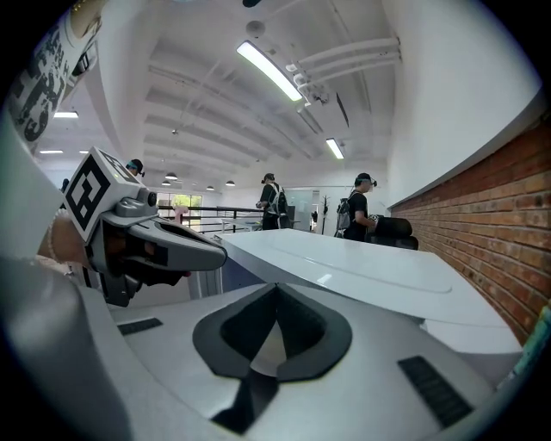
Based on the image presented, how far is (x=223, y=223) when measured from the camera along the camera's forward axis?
301.6 centimetres

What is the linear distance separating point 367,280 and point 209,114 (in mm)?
4013

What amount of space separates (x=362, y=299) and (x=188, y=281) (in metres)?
0.318

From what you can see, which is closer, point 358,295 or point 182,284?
point 358,295

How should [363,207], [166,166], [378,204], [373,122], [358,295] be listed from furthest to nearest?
[166,166] > [378,204] > [373,122] > [363,207] > [358,295]

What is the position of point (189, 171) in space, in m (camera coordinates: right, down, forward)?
(-3.722, -2.028, 4.682)

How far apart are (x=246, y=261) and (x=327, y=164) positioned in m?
5.072

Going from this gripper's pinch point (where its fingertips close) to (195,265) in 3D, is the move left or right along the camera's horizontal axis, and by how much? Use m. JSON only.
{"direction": "left", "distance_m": 0.076}

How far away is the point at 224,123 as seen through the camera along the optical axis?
2.843 metres

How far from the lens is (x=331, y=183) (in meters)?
4.367

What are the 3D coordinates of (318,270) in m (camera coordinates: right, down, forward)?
(0.045, 0.057, 0.135)

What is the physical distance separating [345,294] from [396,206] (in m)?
3.485

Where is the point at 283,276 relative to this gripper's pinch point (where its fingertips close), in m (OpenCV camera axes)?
(0.013, 0.011, 0.034)

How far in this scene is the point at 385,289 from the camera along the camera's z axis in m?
0.088

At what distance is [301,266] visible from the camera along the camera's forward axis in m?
0.146

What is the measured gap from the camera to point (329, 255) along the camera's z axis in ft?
0.613

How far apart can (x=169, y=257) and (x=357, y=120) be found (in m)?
3.378

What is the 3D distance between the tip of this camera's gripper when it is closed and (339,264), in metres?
0.096

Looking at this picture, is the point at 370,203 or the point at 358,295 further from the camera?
the point at 370,203

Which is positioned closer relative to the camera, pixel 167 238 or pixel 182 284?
pixel 167 238

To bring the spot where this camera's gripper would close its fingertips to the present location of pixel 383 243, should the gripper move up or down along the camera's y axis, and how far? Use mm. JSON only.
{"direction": "down", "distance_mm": 171}

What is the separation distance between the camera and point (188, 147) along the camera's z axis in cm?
366.3

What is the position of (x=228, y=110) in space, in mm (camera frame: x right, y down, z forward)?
(-1190, -2628, 2467)

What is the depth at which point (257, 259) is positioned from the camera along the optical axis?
6.75 inches

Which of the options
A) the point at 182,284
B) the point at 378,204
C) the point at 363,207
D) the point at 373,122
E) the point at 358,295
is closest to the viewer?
the point at 358,295

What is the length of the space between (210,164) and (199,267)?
19.101 ft

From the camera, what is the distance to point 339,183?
13.778ft
